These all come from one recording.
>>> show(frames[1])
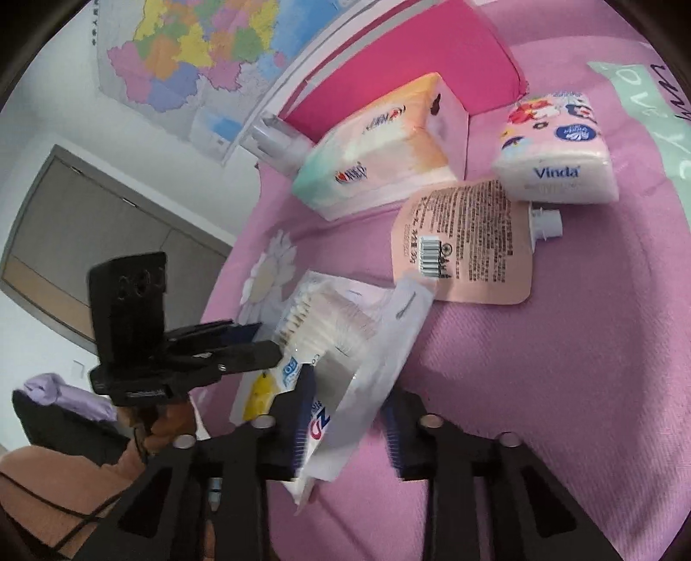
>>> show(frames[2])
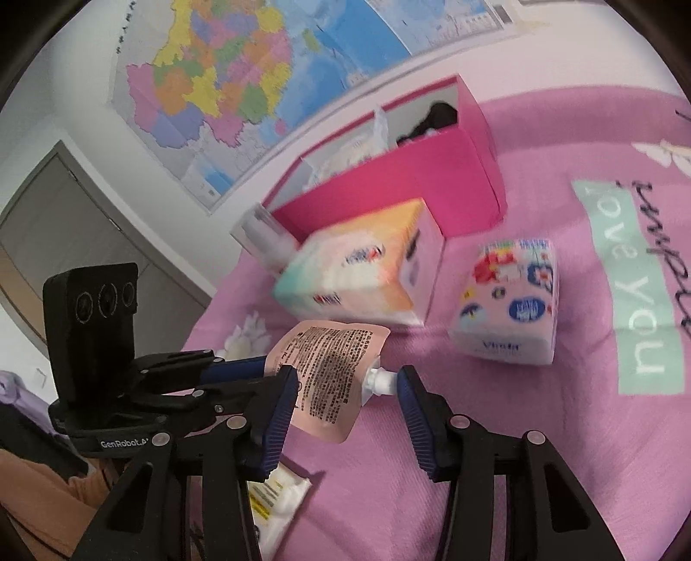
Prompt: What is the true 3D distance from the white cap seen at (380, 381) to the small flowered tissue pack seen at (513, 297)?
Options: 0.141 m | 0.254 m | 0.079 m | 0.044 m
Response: 0.079 m

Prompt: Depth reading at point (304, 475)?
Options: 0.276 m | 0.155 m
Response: 0.155 m

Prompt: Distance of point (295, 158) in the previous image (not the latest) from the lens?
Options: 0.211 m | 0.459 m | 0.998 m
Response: 0.211 m

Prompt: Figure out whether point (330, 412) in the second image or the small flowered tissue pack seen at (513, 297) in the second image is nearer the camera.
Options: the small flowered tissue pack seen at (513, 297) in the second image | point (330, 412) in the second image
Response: the small flowered tissue pack seen at (513, 297) in the second image

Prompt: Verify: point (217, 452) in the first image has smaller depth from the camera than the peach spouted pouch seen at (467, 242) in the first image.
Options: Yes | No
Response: Yes

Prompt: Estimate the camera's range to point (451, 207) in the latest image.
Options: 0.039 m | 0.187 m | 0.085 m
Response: 0.187 m

